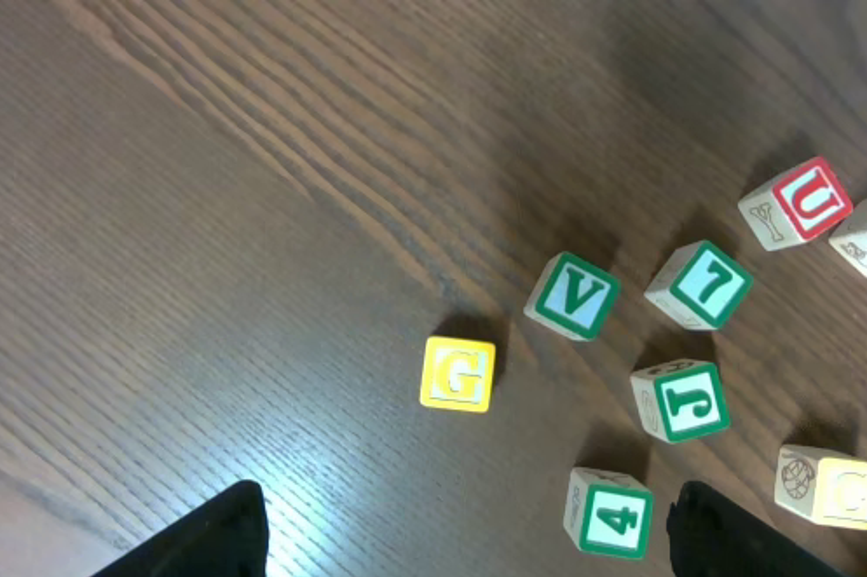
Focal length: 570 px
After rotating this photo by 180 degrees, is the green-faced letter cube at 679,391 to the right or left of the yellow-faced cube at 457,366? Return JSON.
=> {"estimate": "left"}
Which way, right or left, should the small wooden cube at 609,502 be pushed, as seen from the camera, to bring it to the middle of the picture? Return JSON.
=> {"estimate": "left"}
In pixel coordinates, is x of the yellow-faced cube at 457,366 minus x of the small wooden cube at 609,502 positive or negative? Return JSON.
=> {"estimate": "negative"}
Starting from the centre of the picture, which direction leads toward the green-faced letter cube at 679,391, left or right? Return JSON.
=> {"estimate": "right"}
